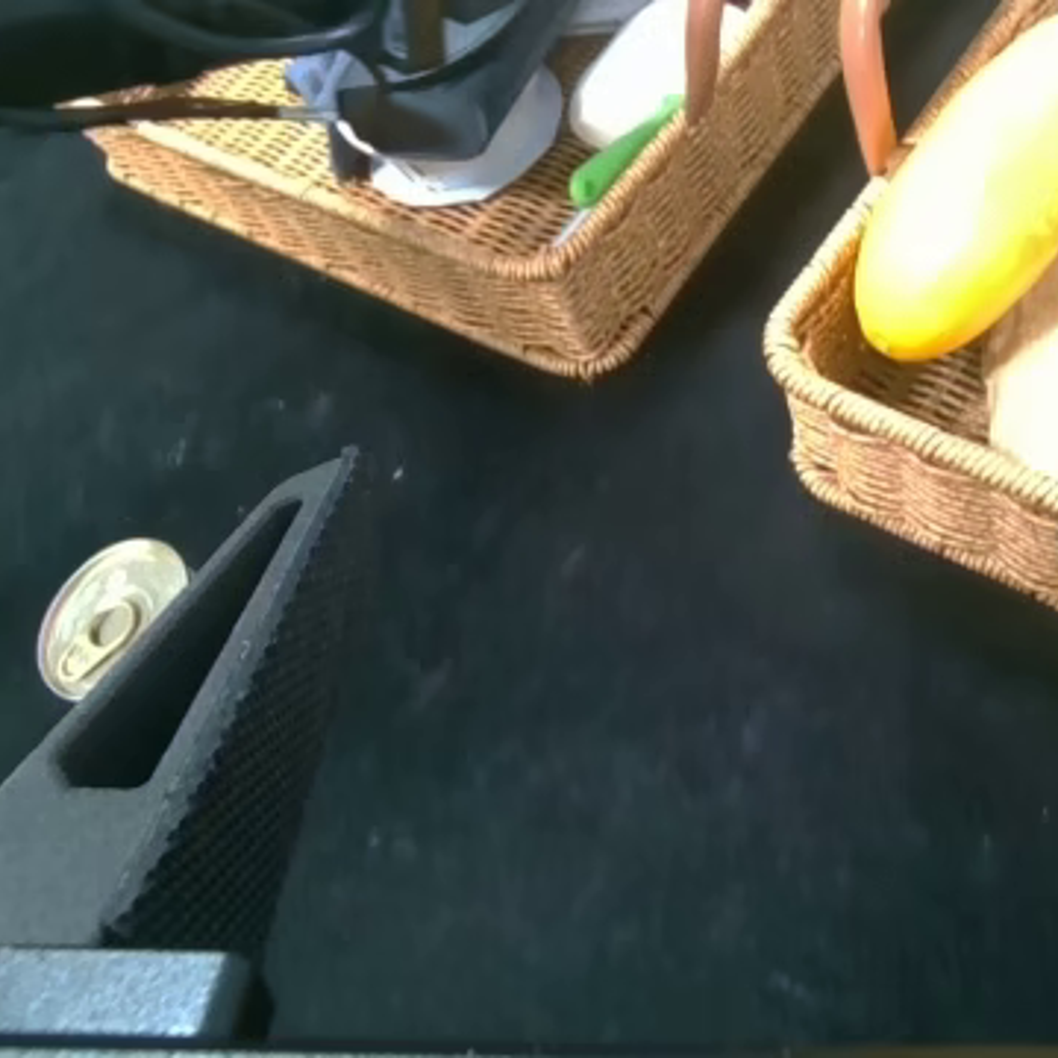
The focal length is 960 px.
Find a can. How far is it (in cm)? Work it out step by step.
Pixel: (110, 612)
Edges: (40, 674), (165, 542)
Size in pixels = √((165 - 40)² + (674 - 542)²) = 182 px
Actual size ≈ 6.6 cm
Distance = focal length · actual size / size in pixels = 960 · 6.6 / 182 = 34.8 cm
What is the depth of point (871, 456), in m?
0.303
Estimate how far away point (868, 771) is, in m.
0.296
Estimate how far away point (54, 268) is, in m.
0.538
